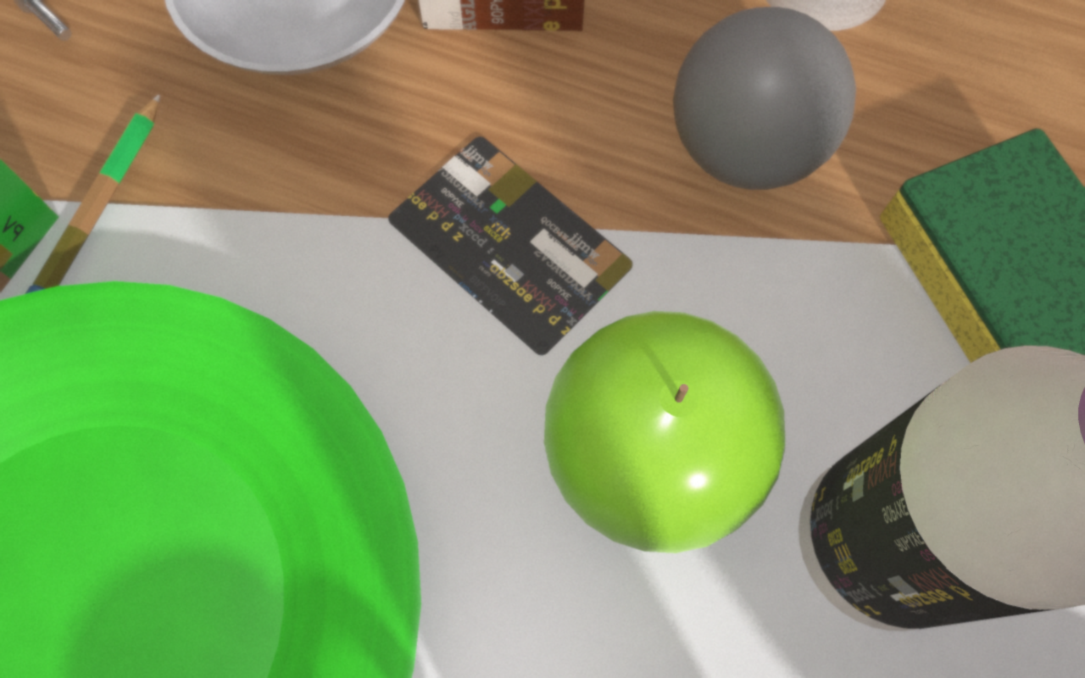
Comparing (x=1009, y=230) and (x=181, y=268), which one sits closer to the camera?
(x=1009, y=230)

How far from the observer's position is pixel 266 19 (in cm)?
40.0

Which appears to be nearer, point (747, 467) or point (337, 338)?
point (747, 467)

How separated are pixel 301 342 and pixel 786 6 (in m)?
0.25

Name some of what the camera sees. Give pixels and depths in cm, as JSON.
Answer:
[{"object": "ball", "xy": [764, 97], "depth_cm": 32.0}, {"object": "bolt", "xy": [45, 17], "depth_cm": 39.5}]

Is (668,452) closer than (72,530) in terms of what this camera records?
Yes

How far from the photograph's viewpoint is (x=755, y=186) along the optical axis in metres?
0.35

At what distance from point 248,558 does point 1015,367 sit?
0.804 feet

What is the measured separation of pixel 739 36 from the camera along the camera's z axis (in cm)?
32.6

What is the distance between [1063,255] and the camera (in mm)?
335

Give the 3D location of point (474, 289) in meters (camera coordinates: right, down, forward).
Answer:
(-0.026, -0.019, 0.358)

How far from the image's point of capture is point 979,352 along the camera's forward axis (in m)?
0.34

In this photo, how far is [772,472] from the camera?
282 millimetres

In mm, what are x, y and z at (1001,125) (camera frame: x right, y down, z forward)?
(193, -90, 389)

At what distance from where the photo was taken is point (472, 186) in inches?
14.72

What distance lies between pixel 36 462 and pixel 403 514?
137 millimetres

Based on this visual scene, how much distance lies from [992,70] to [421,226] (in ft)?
0.83

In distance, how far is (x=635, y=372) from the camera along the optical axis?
0.898 feet
